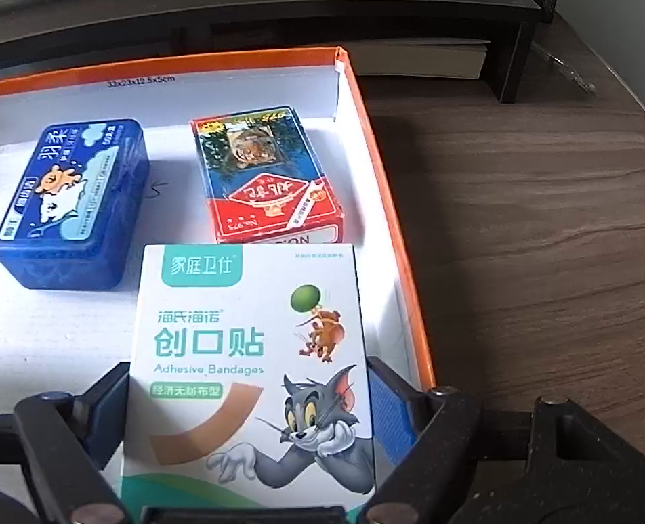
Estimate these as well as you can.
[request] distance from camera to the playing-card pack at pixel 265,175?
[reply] About 24.2 centimetres from the camera.
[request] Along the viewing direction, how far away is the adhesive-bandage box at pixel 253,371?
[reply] The adhesive-bandage box at pixel 253,371 sits about 12.8 centimetres away.
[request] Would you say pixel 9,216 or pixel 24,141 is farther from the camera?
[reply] Pixel 24,141, it's more distant.
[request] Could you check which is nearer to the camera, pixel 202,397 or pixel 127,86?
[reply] Should be pixel 202,397.
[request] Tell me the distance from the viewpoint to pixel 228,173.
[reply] Depth: 24.1 centimetres.
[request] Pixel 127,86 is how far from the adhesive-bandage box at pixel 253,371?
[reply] The distance is about 20.6 centimetres.
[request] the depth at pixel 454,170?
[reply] It's 28.4 centimetres away.
